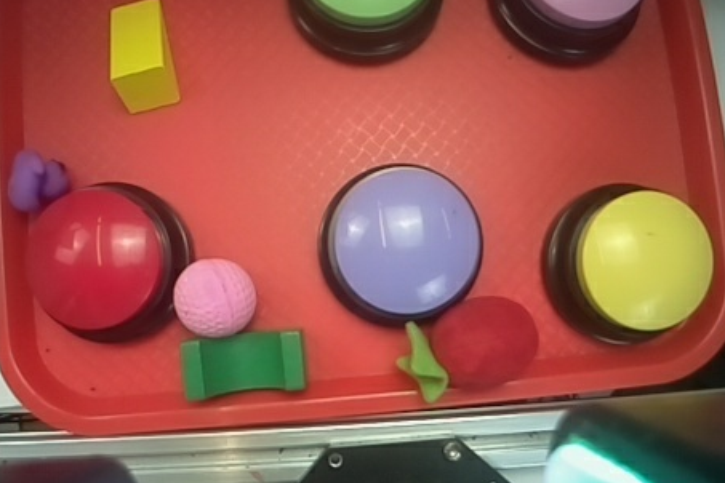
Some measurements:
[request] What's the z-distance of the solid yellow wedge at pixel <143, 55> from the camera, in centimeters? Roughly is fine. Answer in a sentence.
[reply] From the viewpoint of this photo, the solid yellow wedge at pixel <143, 55> is 30cm away.
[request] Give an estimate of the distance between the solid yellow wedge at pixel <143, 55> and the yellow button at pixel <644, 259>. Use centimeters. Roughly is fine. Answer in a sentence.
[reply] The 3D distance between the solid yellow wedge at pixel <143, 55> and the yellow button at pixel <644, 259> comes to 31cm.
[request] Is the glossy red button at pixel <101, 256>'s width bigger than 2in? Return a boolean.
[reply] True
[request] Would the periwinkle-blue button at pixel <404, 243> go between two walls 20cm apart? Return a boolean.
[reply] True
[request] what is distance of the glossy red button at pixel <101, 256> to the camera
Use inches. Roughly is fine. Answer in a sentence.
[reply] Relative to the camera, the glossy red button at pixel <101, 256> sits at a depth of 11in.
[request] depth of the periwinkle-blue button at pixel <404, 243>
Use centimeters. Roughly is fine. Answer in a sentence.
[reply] In this image, the depth of the periwinkle-blue button at pixel <404, 243> is roughly 29cm.
